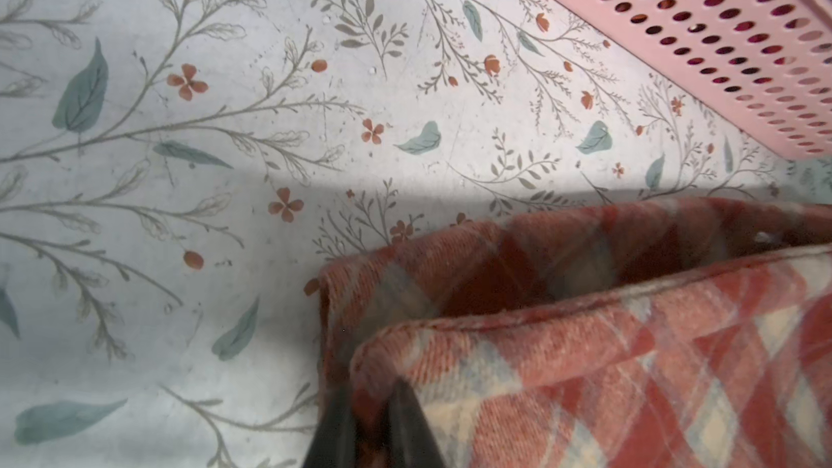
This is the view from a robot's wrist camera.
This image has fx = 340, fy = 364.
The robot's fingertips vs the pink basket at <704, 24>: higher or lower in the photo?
lower
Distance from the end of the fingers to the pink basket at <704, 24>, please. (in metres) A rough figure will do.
0.28 m
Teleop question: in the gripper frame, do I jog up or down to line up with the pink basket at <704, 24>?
up
